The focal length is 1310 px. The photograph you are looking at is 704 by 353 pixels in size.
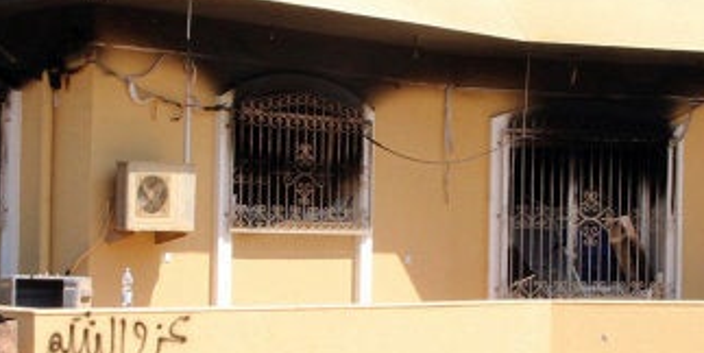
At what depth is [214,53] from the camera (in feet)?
43.5

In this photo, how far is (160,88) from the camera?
510 inches

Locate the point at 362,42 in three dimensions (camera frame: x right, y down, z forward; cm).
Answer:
(12, -146, 1430)

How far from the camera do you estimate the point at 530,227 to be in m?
15.4

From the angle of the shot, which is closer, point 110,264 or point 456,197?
point 110,264

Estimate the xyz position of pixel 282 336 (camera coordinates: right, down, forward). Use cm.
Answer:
(-63, 145, 1183)

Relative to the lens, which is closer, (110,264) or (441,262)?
(110,264)

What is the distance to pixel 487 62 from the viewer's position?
15287 mm

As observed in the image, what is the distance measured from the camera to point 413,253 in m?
14.8

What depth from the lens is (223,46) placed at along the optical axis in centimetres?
1332

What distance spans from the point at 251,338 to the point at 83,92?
117 inches

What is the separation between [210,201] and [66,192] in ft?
4.78

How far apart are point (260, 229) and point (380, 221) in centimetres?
157

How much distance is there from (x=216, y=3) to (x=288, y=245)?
9.07 ft

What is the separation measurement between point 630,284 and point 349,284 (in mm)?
3654

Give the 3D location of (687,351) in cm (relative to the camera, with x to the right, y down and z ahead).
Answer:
(361, 189, 1417)

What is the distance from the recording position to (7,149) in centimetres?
1325

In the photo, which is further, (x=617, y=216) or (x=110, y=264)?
(x=617, y=216)

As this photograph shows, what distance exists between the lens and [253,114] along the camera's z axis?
13528mm

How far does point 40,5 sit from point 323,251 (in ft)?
12.9

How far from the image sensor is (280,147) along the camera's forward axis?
13.7 m
